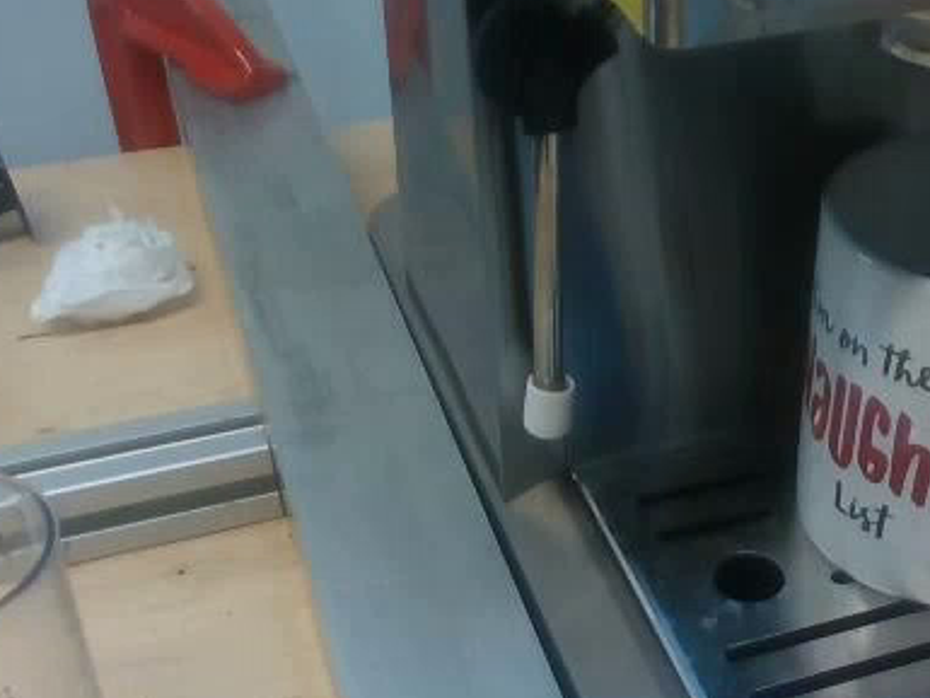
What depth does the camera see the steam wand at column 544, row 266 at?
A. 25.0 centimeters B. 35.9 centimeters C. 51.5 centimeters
B.
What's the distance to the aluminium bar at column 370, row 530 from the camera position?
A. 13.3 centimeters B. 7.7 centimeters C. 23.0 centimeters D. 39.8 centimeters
D.
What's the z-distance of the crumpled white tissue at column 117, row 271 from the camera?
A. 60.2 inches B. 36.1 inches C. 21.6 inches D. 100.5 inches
C.
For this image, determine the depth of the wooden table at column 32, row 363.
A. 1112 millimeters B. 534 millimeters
B.
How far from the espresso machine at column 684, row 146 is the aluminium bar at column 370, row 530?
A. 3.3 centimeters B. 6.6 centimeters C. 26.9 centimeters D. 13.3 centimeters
D.
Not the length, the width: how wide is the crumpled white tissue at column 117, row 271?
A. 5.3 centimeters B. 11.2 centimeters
A.
